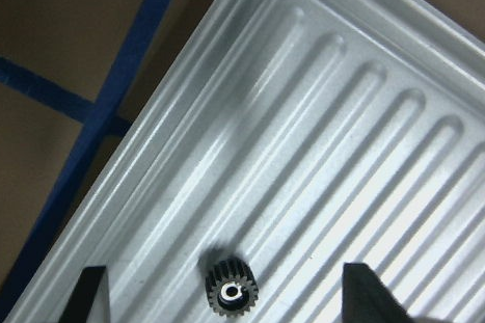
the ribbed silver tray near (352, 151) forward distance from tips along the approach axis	4.4 centimeters
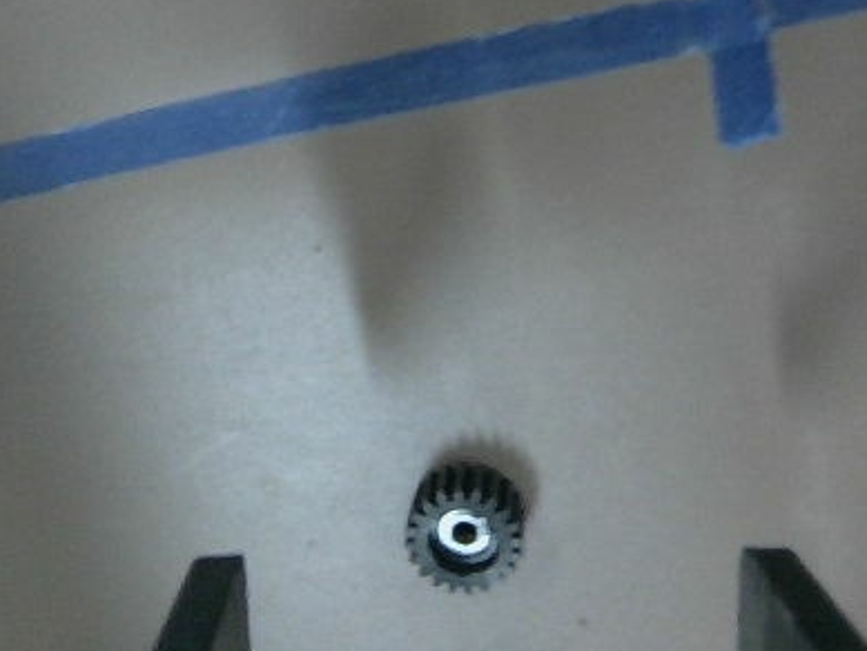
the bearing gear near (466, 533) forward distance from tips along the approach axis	3.3 centimeters
